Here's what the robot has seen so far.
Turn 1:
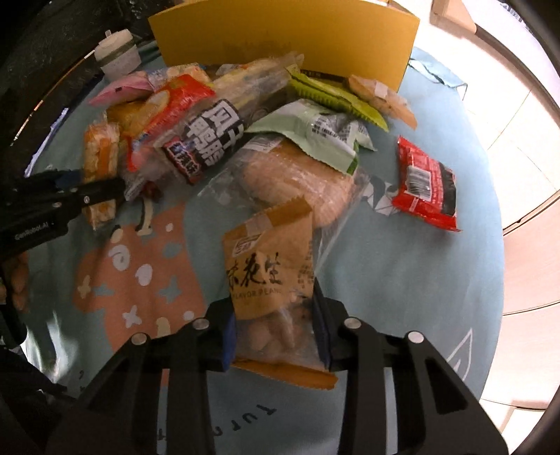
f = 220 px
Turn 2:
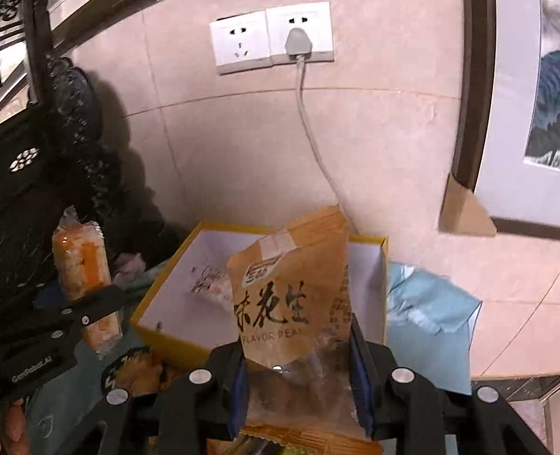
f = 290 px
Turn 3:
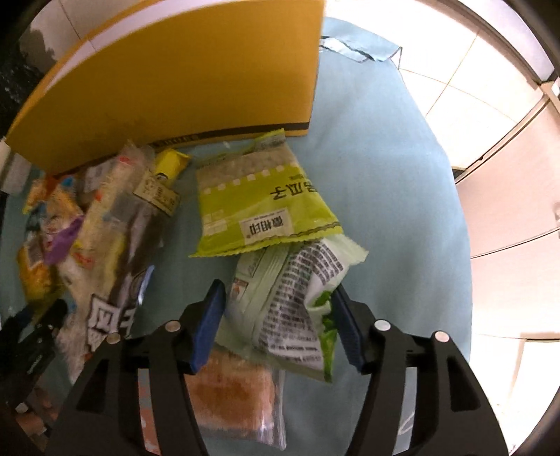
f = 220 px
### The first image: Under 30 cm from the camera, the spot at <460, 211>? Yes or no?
yes

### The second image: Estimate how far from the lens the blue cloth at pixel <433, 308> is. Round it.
41 cm

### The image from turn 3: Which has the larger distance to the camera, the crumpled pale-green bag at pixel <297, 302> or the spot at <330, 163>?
the spot at <330, 163>

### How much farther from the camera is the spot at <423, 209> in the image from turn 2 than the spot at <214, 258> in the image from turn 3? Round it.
28 cm

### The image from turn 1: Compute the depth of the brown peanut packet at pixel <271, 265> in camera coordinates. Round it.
9 cm

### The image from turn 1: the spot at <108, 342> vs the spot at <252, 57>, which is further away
the spot at <252, 57>

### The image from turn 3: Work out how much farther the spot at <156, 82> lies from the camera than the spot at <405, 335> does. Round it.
3 cm

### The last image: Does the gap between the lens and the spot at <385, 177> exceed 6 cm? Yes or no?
yes

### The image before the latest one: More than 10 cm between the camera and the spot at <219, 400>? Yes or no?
no

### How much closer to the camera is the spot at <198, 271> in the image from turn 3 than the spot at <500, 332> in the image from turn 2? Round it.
39 cm

